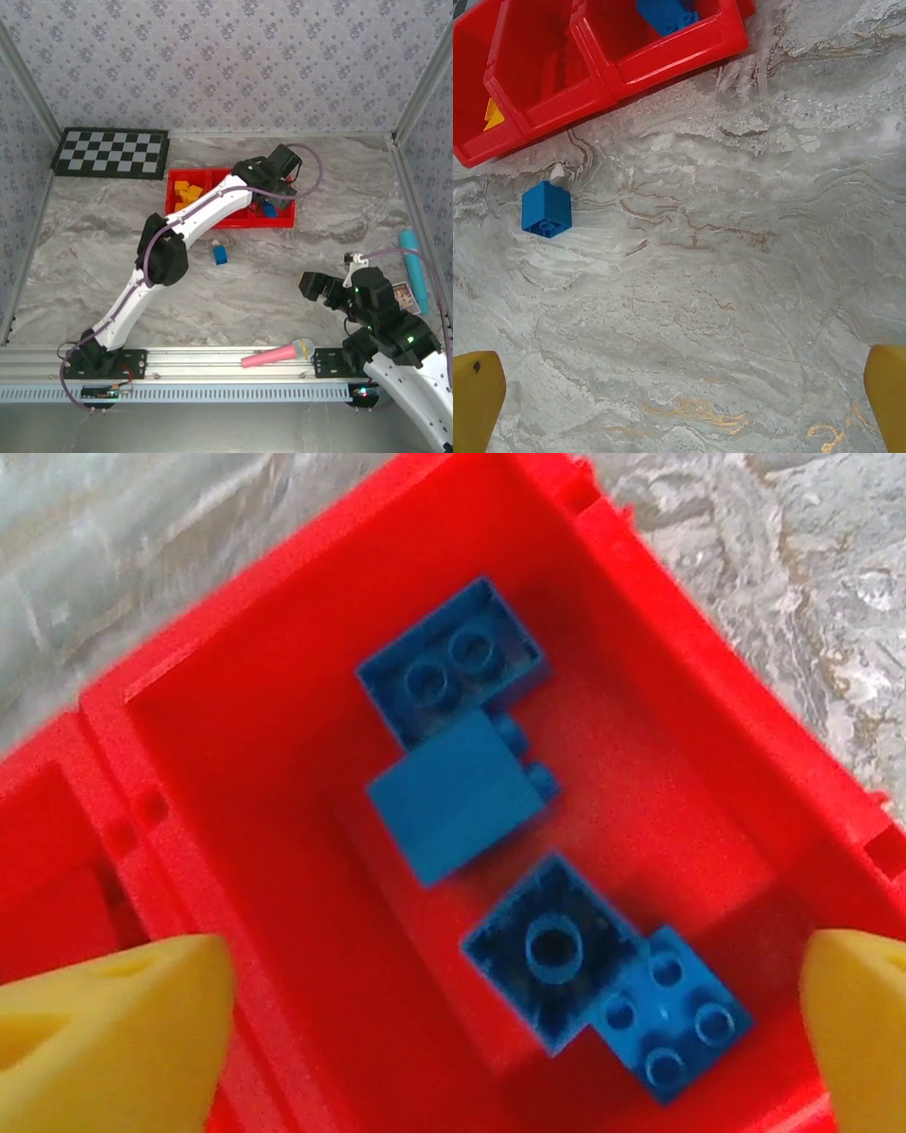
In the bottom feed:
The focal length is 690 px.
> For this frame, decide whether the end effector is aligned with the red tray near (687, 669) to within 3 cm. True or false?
False.
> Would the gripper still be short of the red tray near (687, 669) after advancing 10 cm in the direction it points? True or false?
False.
